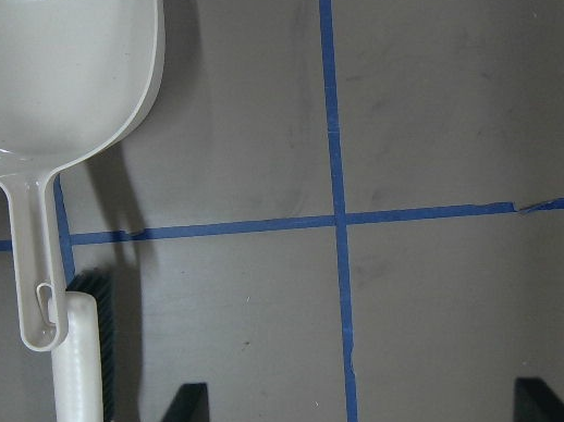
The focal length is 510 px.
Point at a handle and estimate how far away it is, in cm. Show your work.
Pixel: (40, 283)
Endpoints: (28, 175), (44, 350)
Size in the image = sqrt((44 - 28)^2 + (350 - 175)^2) = 176 px
Actual size ≈ 12.7 cm
Depth = focal length * actual size / size in the image = 510 * 12.7 / 176 = 36.8 cm
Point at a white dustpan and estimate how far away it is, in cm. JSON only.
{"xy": [66, 35], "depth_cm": 41.4}
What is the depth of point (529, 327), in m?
0.461
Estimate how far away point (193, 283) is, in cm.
45.2
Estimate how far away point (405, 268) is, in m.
0.451
